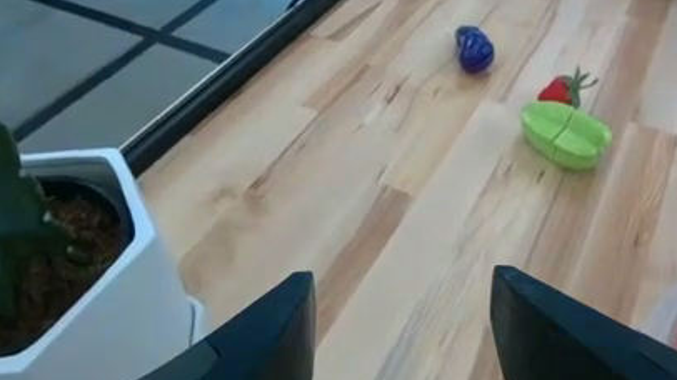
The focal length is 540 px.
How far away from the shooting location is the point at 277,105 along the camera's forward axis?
1.789ft

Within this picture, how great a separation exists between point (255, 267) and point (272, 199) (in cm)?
7.0

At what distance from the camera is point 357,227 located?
0.433 meters

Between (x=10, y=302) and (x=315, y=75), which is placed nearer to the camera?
(x=10, y=302)

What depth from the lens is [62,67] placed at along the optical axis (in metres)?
2.207

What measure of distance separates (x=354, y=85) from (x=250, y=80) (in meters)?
0.110

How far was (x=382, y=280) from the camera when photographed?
397 mm

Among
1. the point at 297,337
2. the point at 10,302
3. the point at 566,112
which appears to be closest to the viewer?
the point at 297,337

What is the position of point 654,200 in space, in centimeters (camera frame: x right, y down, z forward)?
(26.1, 0.9, 43.6)

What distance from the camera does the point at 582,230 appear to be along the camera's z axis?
420mm

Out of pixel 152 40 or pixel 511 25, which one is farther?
pixel 152 40

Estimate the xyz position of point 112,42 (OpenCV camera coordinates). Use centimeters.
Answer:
(-96.0, -62.7, 232.0)

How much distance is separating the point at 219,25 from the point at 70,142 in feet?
2.749

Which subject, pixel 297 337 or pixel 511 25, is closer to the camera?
pixel 297 337

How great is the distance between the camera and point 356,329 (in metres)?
0.371

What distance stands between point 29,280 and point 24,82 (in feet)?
7.345

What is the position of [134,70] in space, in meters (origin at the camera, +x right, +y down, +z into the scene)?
(-0.808, -0.472, 2.160)

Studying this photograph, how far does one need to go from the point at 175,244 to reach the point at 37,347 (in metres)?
0.217

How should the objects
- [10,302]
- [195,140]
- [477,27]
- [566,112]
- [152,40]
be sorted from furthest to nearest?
[152,40], [477,27], [195,140], [566,112], [10,302]

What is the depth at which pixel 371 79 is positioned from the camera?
0.569 metres

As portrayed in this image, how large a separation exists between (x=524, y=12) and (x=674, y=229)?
0.340 m

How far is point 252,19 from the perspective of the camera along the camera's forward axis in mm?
2381

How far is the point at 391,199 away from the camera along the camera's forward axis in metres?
0.452
